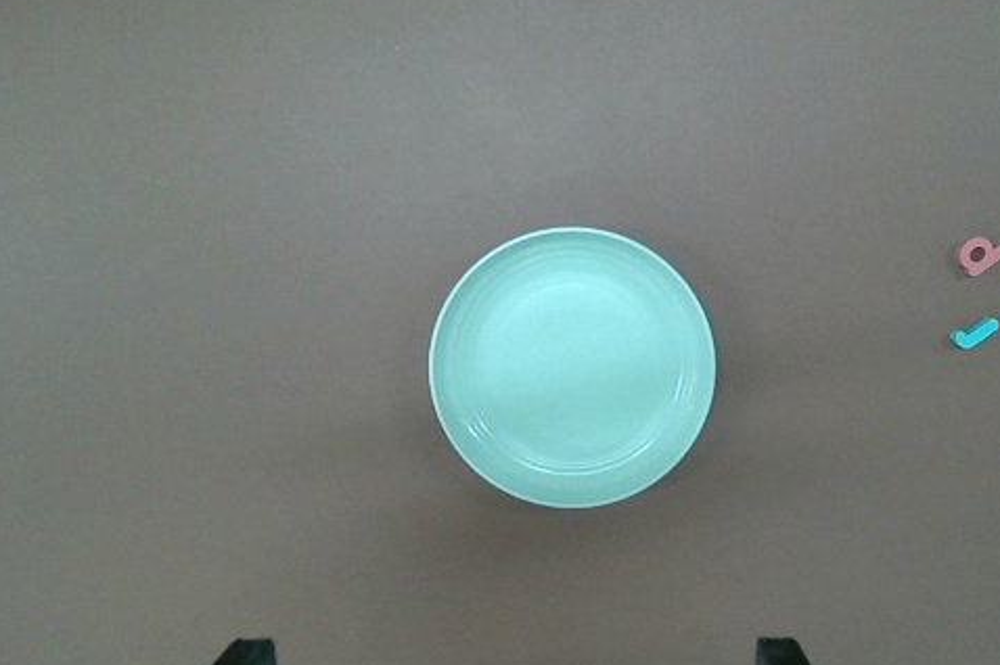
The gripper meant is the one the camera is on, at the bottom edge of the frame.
Compute the x-y correction (tool frame, no approach) needed to point the gripper at the green plate seen at (574, 356). Report lengths in millimeters. -> right: 13 mm and up: 21 mm
Looking down the gripper's axis, how far ahead of the tips is the green plate seen at (574, 356)? Report lengths in millimeters. -> 419 mm
